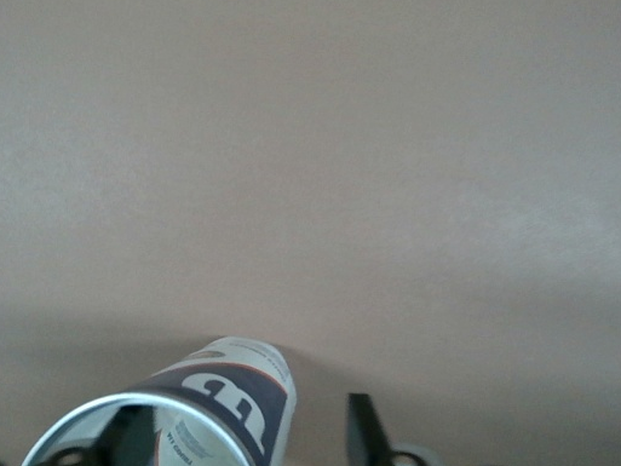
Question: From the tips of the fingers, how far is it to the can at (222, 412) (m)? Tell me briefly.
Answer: The can at (222, 412) is 0.022 m away.

